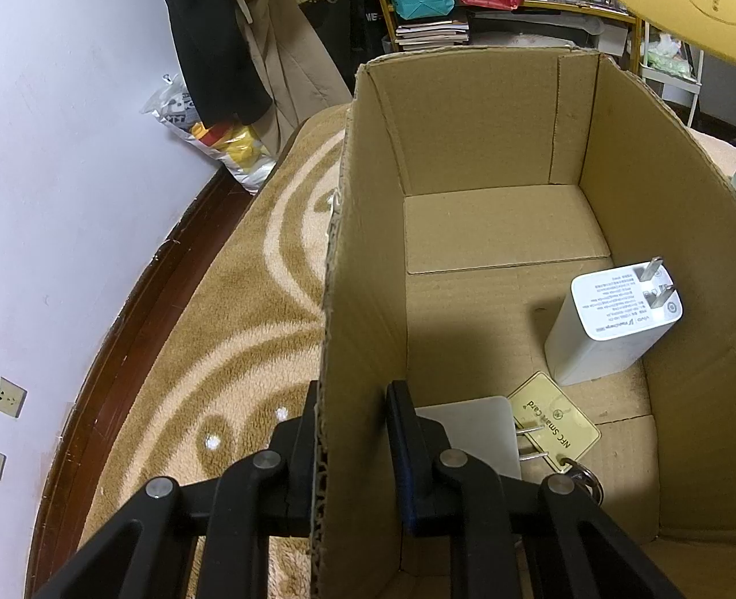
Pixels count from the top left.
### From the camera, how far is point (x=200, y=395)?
0.222 metres

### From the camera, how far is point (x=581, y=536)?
0.051 metres

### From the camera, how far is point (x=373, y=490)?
0.099 metres

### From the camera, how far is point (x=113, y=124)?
0.660 metres

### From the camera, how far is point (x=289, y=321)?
0.237 metres

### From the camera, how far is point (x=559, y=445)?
0.139 metres

